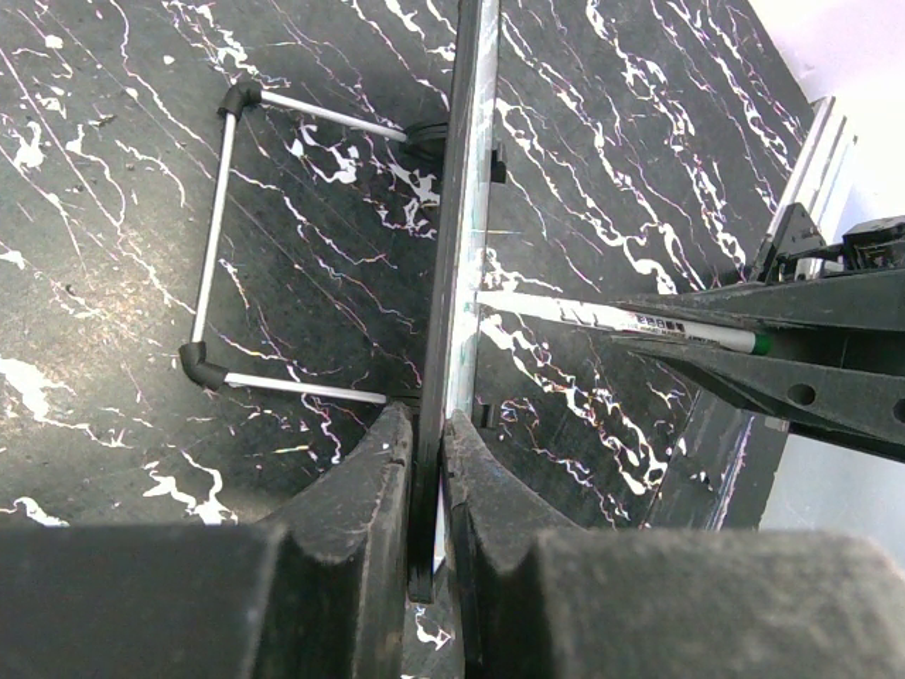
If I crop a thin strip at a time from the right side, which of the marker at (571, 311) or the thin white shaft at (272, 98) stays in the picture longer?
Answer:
The thin white shaft
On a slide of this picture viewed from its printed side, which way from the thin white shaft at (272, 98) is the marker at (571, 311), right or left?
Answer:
Right
